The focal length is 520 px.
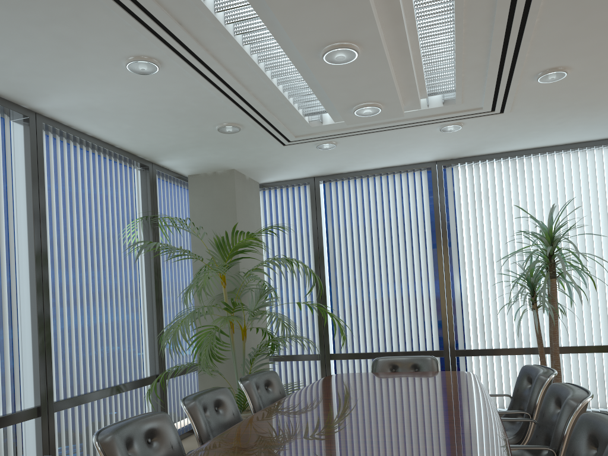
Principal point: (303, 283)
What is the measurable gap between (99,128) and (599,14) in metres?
3.79

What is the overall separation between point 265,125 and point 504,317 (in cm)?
354

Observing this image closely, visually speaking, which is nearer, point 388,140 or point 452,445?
point 452,445

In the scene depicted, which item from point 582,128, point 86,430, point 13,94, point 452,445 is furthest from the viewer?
point 582,128

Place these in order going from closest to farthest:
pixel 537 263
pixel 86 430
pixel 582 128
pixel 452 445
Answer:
pixel 452 445, pixel 86 430, pixel 582 128, pixel 537 263

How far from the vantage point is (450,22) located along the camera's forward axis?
124 inches

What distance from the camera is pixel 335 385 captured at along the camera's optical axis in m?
4.27

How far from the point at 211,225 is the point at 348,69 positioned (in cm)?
328

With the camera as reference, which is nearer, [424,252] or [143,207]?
[143,207]

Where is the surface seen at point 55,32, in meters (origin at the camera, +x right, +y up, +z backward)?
(-1.40, 1.42, -2.95)

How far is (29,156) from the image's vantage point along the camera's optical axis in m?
3.99

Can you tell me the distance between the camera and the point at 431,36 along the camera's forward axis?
3297mm

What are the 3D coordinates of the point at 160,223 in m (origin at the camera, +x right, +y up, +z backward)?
(-1.64, 0.69, -5.98)

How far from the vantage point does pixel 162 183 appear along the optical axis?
607 cm

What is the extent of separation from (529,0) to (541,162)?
3486mm

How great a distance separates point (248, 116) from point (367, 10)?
1970 millimetres

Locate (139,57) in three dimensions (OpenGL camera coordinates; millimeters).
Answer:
(-1030, 1421, -3286)

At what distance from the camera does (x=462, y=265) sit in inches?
247

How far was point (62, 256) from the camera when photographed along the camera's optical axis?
14.3 feet

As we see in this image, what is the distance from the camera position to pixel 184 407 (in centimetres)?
333

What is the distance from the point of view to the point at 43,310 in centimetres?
401

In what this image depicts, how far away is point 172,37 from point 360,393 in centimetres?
265

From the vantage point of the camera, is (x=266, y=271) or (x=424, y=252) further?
(x=266, y=271)
